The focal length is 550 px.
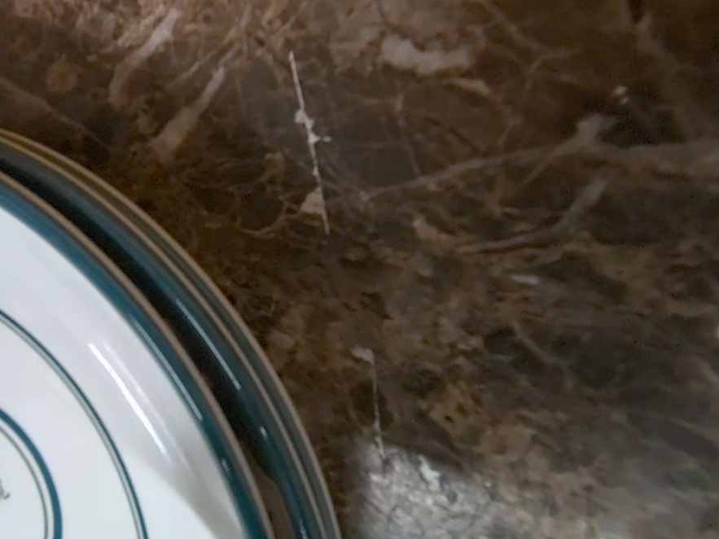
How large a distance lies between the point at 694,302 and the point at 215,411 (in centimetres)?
8.4

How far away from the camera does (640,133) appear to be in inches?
4.30

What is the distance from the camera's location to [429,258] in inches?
4.58

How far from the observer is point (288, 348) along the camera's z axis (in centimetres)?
12.3

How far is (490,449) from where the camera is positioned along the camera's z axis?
12.3 cm

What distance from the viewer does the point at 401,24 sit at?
0.356 feet

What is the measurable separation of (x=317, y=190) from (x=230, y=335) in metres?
0.037

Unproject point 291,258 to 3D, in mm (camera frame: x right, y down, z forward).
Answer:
(-15, -2, 119)

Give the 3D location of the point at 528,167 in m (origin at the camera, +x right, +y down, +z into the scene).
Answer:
(0.028, -0.017, 0.112)

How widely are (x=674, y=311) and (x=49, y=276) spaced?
0.363 ft

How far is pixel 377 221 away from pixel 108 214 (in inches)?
2.10

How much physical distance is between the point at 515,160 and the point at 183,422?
7.4 centimetres

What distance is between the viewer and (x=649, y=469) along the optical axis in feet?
0.395

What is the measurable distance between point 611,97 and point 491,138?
0.061 ft

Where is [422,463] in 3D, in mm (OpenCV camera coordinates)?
(12, 39, 125)

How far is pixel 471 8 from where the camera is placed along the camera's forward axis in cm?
10.7

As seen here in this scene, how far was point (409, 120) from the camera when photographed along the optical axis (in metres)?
0.112

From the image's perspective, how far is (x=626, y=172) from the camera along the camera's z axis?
11.1cm
